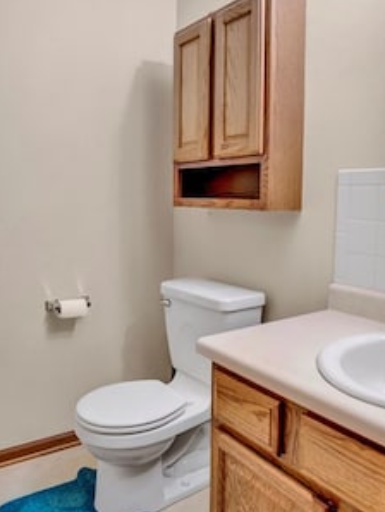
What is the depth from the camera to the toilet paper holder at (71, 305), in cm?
203.5
